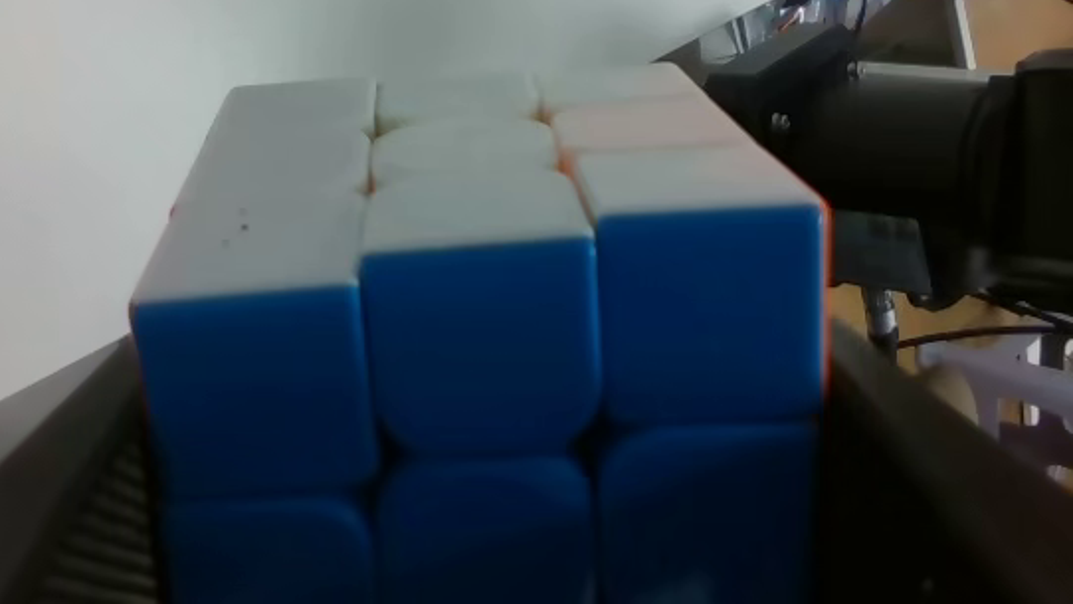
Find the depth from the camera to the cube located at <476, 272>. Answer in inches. The camera is 3.9 inches from the cube located at <476, 272>.
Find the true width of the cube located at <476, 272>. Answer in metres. Approximately 0.019 metres.
